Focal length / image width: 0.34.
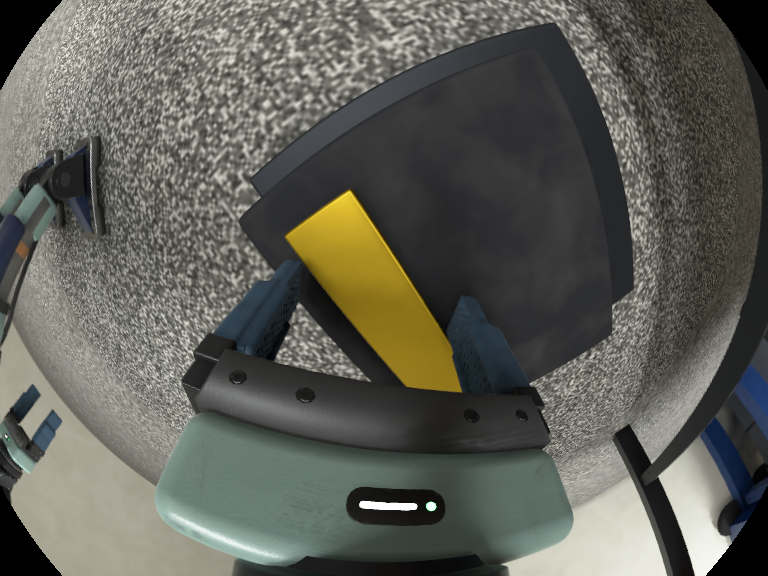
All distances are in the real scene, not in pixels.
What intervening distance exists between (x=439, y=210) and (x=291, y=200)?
0.088 m

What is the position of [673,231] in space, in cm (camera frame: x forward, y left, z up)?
(21.5, -45.2, 8.8)

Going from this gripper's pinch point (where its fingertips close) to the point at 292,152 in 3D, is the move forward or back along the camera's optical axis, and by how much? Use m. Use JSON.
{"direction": "forward", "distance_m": 0.024}

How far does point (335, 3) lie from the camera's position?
0.134 metres

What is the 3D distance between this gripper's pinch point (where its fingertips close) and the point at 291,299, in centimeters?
5.1

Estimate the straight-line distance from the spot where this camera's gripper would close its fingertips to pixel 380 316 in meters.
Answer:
0.019

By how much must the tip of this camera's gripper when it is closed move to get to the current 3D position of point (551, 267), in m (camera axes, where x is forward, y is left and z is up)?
(0.004, -0.122, 0.021)

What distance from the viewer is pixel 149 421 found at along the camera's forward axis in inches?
19.73

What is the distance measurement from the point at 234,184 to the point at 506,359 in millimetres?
272

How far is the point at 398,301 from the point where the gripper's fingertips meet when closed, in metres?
0.015

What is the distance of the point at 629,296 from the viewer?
269 millimetres

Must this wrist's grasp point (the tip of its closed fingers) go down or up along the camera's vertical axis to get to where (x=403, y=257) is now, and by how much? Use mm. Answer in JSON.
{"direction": "up", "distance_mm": 25}

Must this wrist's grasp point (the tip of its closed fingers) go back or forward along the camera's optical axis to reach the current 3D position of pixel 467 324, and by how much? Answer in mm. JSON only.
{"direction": "back", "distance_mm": 24}

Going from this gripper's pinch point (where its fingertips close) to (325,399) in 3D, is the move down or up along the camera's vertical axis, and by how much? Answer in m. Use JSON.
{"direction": "down", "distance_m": 0.020}

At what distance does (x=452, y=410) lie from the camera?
0.062 meters

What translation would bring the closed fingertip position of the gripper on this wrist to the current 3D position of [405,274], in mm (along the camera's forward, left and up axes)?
(1, -16, 15)

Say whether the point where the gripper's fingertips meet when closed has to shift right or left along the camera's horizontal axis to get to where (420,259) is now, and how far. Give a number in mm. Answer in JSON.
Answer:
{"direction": "right", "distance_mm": 26}

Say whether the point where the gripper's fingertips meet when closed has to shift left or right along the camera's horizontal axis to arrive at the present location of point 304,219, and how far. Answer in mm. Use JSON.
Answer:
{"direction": "left", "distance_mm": 45}

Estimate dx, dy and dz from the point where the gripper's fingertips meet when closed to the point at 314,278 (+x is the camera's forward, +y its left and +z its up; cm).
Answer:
(1.5, 4.3, 1.3)
